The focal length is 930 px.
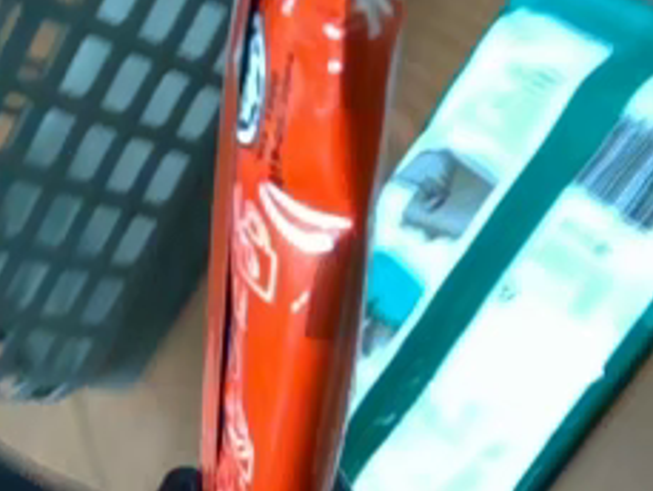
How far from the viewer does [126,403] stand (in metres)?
0.52

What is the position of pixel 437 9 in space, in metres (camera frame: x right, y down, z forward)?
(0.050, -0.107, 0.424)

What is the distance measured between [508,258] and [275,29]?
27.9 cm

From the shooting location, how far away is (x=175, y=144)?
0.44 metres

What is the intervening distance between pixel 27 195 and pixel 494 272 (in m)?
0.21

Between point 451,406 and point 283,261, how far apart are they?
279 millimetres

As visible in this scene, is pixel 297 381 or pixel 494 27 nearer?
pixel 297 381

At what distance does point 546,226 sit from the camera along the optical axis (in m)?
0.33

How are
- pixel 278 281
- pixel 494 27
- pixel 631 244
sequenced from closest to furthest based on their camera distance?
pixel 278 281 → pixel 631 244 → pixel 494 27

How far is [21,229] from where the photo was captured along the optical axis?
0.42m

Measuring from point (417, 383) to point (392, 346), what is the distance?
1.9 centimetres

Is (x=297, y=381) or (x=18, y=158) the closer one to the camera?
(x=297, y=381)

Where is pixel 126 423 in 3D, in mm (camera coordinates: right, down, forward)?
(-112, 99, 514)

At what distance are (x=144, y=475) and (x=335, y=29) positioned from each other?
1.506 ft

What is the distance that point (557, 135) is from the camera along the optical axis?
13.16 inches

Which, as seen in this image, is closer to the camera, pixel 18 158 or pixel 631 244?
pixel 631 244

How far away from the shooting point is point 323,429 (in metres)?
0.07

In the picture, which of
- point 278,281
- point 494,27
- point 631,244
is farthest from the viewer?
point 494,27

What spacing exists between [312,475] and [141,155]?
37.8 cm

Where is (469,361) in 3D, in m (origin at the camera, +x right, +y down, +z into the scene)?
(0.049, 0.040, 0.334)

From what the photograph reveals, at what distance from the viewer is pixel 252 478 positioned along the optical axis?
0.234 ft

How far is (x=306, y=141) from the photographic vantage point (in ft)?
0.20

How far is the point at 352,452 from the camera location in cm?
36.1
